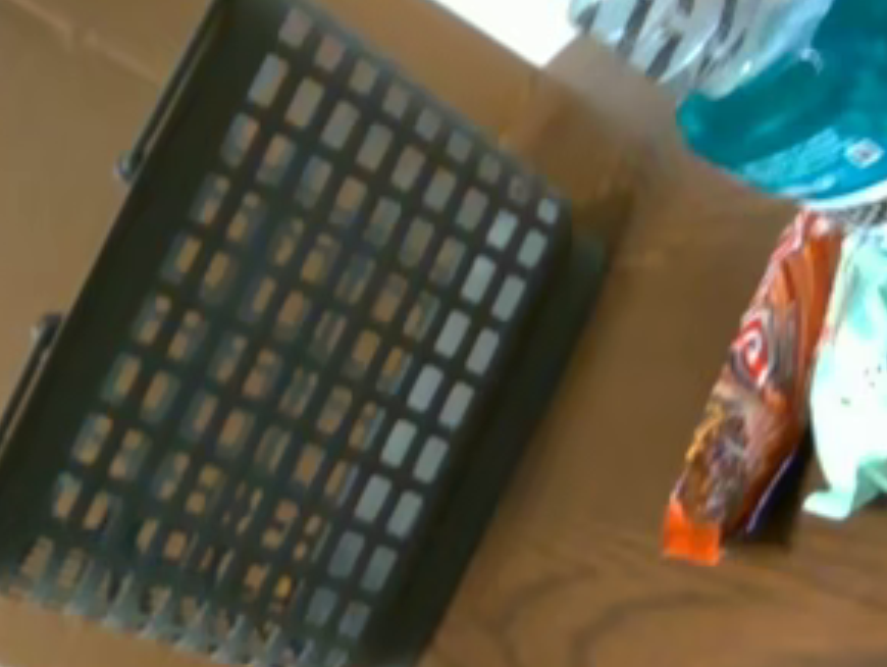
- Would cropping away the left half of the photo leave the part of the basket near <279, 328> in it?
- no
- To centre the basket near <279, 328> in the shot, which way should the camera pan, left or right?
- left
